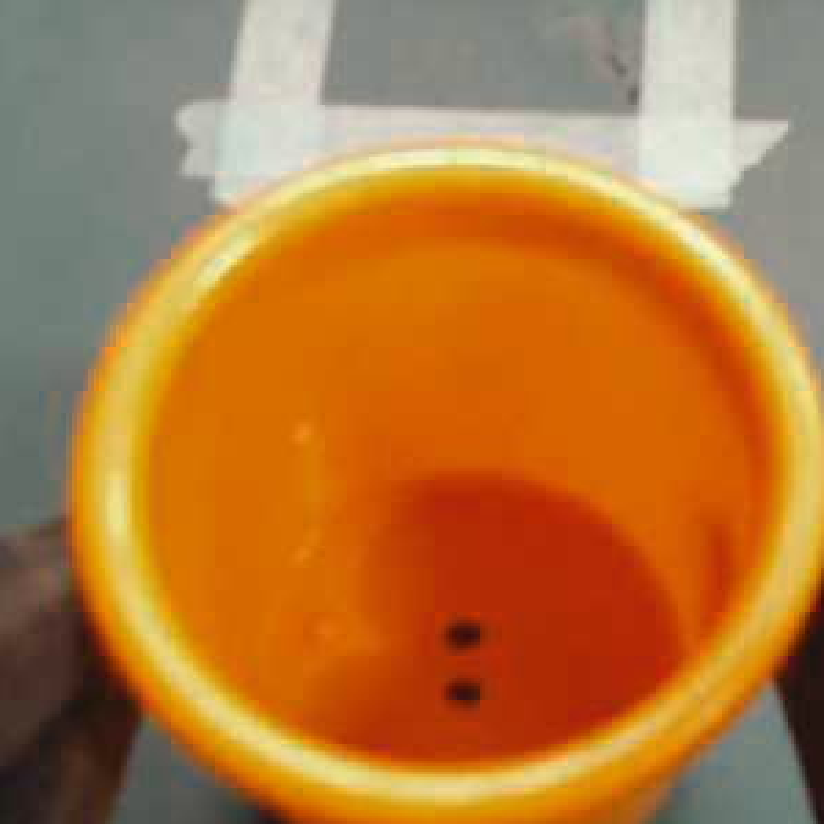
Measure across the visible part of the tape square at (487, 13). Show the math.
Real size ≈ 6.1 cm
Opposite edges: (245, 11), (735, 17)
Apparent size = √((735 - 245)² + (17 - 11)²) = 490 px
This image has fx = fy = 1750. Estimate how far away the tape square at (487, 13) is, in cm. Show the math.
Distance from the camera = focal length × real size / apparent size = 1750 × 6.1 / 490 = 21.8 cm
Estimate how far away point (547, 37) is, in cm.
21.5
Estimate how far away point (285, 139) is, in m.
0.21
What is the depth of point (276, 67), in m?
0.21
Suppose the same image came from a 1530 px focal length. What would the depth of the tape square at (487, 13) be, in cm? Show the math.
Distance from the camera = focal length × real size / apparent size = 1530 × 6.1 / 490 = 19.0 cm
